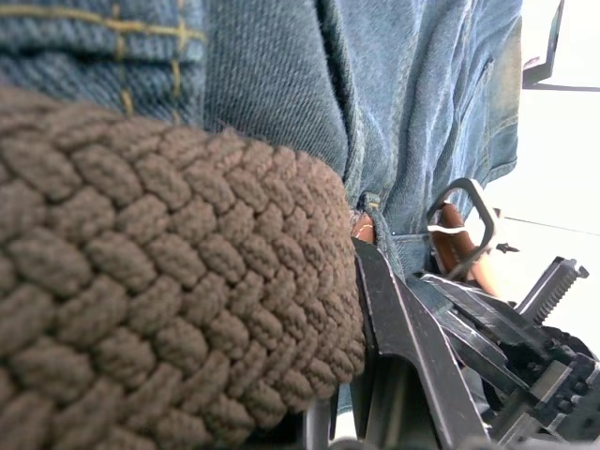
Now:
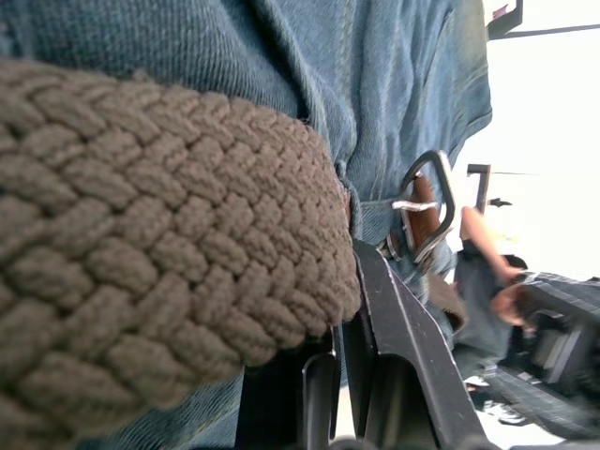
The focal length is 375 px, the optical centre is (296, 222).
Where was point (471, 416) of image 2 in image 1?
on the gripper
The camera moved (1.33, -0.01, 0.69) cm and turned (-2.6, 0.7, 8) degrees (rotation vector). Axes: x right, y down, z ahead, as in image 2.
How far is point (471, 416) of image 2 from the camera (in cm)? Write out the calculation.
Match in image 1: it moves with the camera, so can't triangulate
Estimated depth: about 5.5 cm
